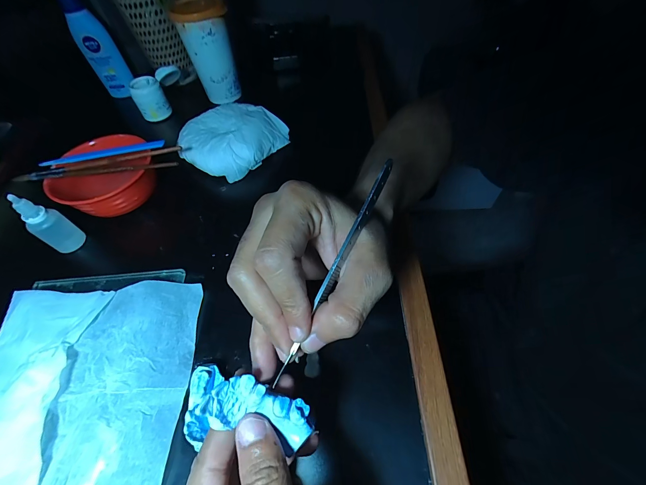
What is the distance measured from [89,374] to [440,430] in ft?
0.899

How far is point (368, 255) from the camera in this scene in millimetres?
167

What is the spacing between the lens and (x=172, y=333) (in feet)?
0.845

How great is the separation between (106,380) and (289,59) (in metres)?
0.522

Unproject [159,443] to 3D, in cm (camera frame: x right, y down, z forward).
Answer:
(-11.6, 14.3, 20.8)

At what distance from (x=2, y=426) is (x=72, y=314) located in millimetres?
86

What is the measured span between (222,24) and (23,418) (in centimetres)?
46.5

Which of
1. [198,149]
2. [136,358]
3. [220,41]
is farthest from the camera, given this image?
[220,41]

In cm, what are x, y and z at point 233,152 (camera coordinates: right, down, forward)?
(-10.8, -10.9, 35.3)

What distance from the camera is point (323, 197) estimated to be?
167 mm

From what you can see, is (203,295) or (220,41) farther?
(220,41)

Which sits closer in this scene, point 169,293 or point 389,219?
point 389,219

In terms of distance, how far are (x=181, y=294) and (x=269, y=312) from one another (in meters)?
0.164

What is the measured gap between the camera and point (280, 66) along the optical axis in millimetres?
524

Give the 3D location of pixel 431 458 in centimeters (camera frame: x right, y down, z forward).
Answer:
(7.5, 14.8, 20.1)

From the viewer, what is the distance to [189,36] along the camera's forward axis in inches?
15.55

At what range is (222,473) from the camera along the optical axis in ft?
0.459

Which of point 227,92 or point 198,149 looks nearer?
point 198,149

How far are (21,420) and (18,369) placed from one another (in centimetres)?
4.6

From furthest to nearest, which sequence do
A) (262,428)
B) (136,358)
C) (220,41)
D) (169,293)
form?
(220,41), (169,293), (136,358), (262,428)

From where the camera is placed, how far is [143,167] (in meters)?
0.313

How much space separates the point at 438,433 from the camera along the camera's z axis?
0.209m

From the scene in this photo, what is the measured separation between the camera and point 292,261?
0.466 feet
